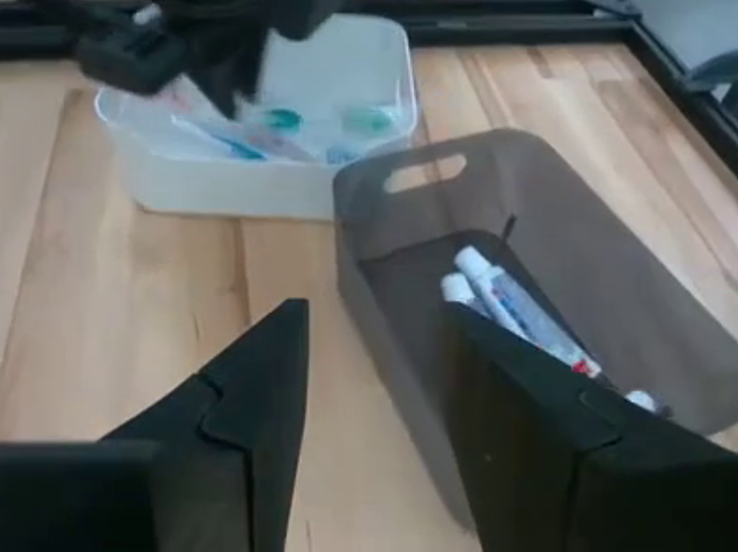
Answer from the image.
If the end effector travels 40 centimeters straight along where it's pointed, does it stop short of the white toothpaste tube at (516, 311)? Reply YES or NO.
NO.
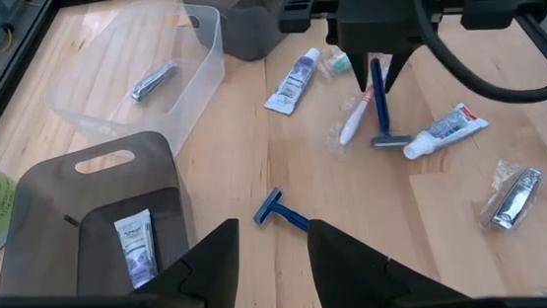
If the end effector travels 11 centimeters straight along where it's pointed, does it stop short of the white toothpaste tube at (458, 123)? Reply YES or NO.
YES.
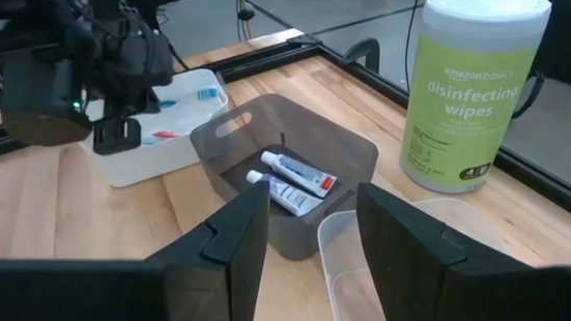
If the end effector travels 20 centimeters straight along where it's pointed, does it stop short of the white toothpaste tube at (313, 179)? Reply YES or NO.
YES.
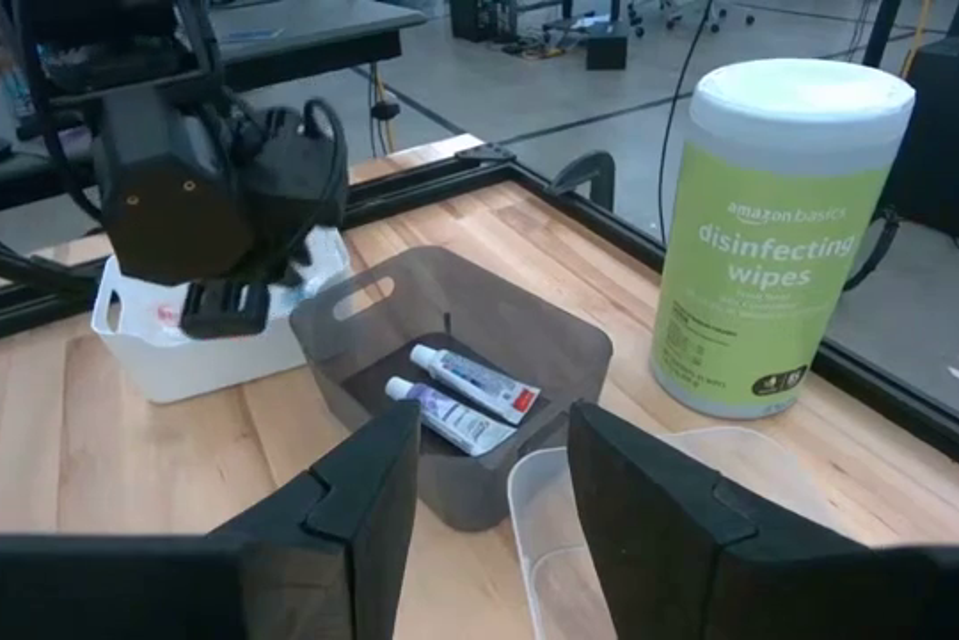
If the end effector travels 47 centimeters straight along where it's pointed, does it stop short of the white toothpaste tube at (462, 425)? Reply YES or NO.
NO.
